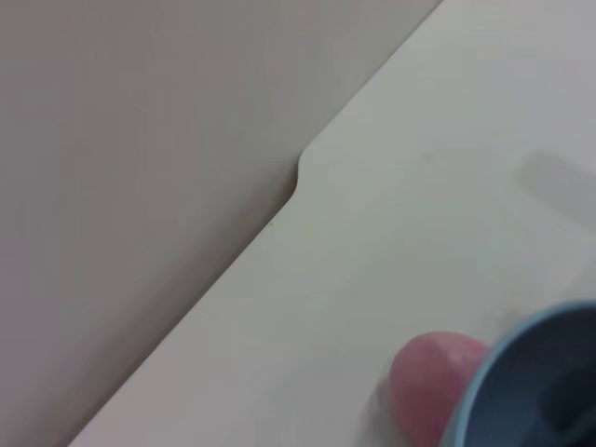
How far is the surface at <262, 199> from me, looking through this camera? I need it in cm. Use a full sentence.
The z-distance from the camera to the surface at <262, 199> is 45.7 cm.
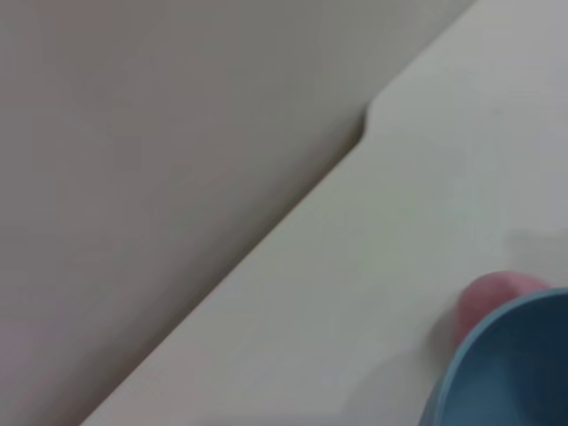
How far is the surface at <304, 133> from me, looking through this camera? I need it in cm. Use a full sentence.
The z-distance from the camera to the surface at <304, 133> is 43.1 cm.
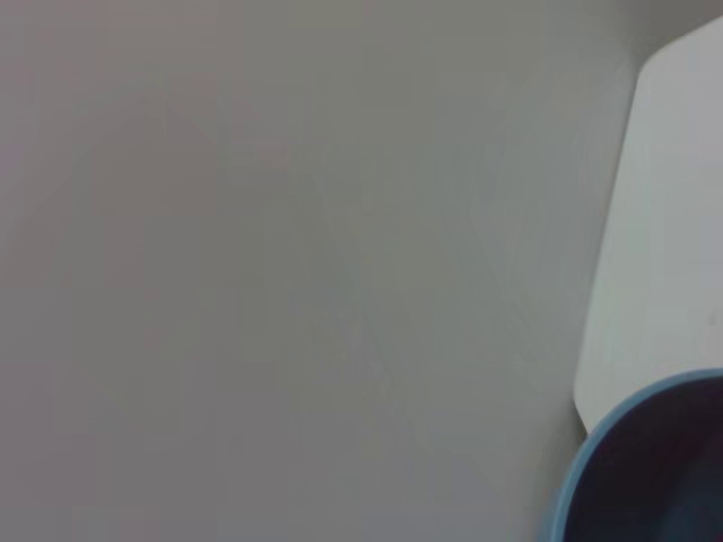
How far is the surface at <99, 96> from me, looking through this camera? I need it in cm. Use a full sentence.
The z-distance from the camera to the surface at <99, 96> is 34.0 cm.
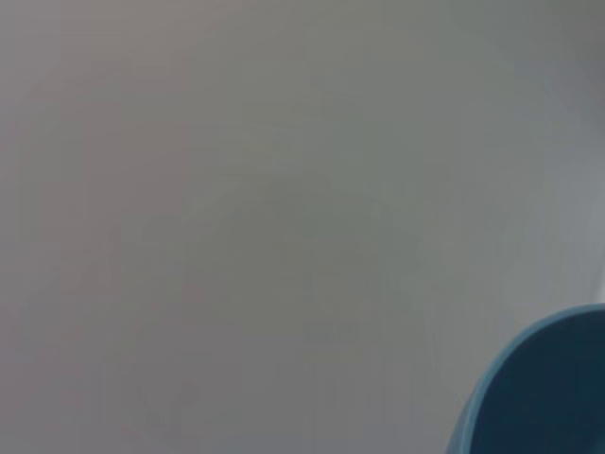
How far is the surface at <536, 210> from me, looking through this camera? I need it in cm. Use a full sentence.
The z-distance from the camera to the surface at <536, 210> is 58.1 cm.
